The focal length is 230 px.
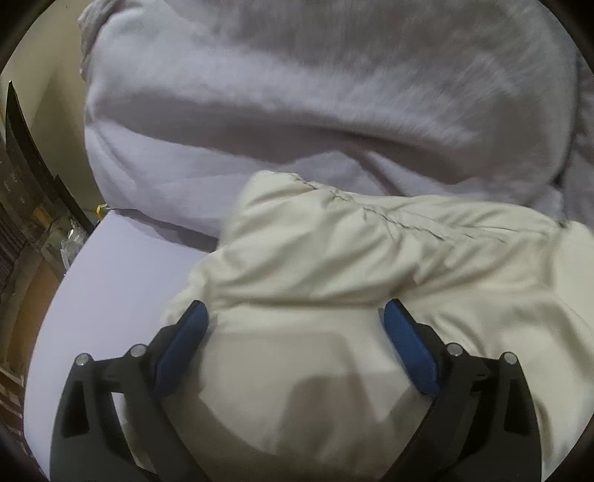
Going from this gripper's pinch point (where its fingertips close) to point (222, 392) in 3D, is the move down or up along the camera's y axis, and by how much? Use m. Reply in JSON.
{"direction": "down", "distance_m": 0.032}

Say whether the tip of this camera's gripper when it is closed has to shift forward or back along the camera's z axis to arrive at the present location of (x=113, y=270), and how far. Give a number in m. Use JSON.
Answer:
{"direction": "forward", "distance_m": 0.058}

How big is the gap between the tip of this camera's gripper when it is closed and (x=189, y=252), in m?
0.114

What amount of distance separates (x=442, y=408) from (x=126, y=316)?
0.734ft

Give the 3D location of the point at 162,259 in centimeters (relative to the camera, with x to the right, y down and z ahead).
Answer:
(-12.7, 1.6, 18.9)

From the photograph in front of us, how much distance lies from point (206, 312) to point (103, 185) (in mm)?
168

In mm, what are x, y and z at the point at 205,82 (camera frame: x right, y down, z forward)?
(-46, -82, 88)

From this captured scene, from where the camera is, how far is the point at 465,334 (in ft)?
0.294

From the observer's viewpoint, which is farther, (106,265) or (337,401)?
(106,265)

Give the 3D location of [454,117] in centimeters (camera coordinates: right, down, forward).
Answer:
(7.6, -6.0, 7.7)

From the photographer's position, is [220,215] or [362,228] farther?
[220,215]

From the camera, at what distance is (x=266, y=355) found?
9.5 centimetres

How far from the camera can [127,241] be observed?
0.698ft

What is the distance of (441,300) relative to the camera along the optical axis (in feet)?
0.344

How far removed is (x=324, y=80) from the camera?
82 millimetres

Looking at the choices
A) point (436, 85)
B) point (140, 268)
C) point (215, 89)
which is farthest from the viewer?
point (140, 268)

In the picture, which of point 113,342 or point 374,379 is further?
point 113,342

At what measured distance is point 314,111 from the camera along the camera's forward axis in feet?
0.309

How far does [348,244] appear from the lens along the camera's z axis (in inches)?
4.03

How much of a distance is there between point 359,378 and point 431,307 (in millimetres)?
56

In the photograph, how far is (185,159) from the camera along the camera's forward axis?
122 millimetres

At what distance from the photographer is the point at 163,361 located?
0.063 metres

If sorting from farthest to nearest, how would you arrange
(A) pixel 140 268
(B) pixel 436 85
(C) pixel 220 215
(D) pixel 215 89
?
(A) pixel 140 268
(C) pixel 220 215
(D) pixel 215 89
(B) pixel 436 85

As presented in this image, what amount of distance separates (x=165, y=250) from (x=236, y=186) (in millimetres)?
123

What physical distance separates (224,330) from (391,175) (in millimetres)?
116

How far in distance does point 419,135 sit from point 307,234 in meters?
0.073

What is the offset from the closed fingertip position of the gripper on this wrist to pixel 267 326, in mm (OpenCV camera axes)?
(-14, 6, -25)
